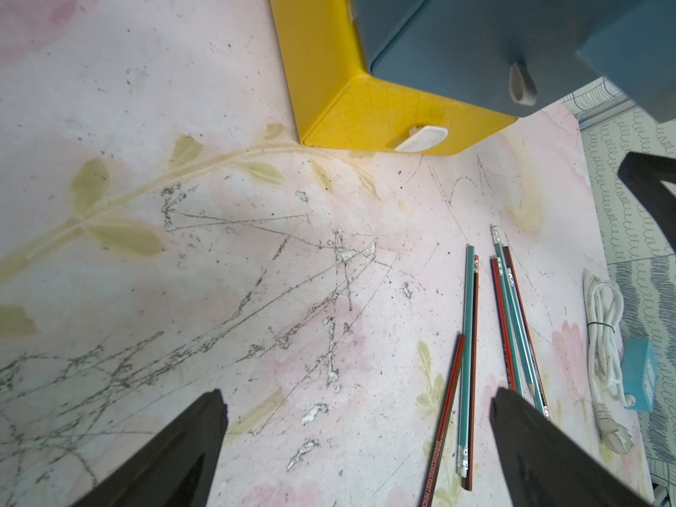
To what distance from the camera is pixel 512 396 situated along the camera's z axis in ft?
0.277

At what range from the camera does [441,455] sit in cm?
21.5

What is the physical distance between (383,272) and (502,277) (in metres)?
0.171

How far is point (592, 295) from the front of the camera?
43.1 centimetres

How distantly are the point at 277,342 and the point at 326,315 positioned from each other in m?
0.036

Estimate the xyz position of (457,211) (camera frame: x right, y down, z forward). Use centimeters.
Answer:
(12.9, -4.2, 29.5)

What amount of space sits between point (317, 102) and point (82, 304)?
149 millimetres

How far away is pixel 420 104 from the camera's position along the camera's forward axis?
17.8 centimetres

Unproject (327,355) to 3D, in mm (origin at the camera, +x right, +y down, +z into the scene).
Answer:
(-6, 62, 187)

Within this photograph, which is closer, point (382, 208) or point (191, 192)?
point (191, 192)

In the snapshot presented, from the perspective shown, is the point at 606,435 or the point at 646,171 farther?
the point at 606,435

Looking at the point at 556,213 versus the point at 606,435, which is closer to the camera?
the point at 606,435

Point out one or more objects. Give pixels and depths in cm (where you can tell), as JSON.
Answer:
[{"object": "small blue box", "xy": [639, 373], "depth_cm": 44.8}, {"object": "lowest drawer", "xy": [354, 110], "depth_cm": 16.9}, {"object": "coiled white cable", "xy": [602, 334]}]

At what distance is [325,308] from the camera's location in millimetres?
192

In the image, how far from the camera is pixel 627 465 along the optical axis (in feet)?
1.352

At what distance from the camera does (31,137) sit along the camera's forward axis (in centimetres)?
13.3

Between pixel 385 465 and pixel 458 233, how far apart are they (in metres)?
0.203

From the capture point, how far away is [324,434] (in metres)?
0.177
